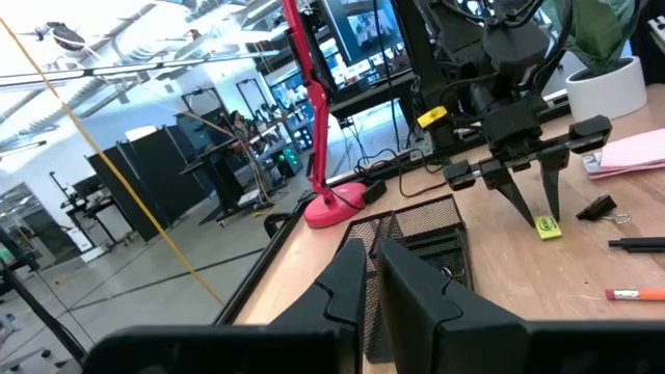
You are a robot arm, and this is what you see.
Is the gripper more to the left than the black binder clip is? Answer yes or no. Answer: yes
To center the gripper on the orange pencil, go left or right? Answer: right
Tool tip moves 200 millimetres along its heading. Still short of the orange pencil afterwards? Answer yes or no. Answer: no
